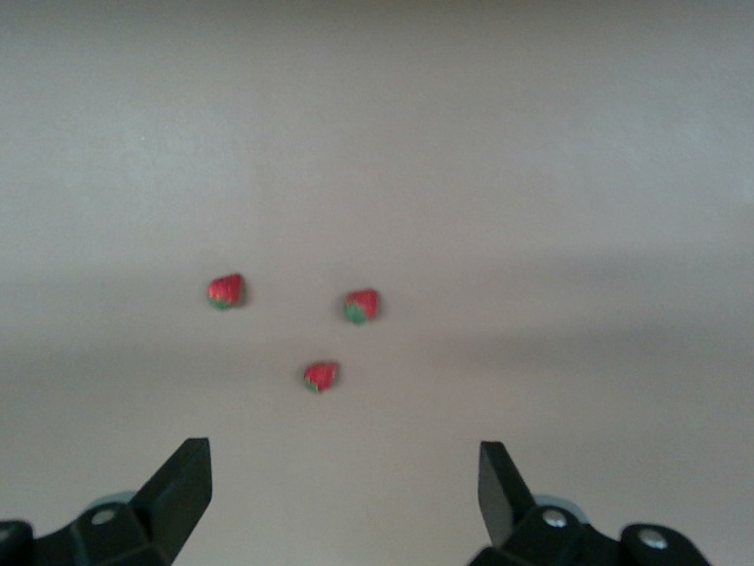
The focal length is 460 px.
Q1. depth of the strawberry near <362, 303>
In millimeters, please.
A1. 445 mm.

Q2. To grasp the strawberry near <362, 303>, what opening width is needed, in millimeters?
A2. 32 mm.

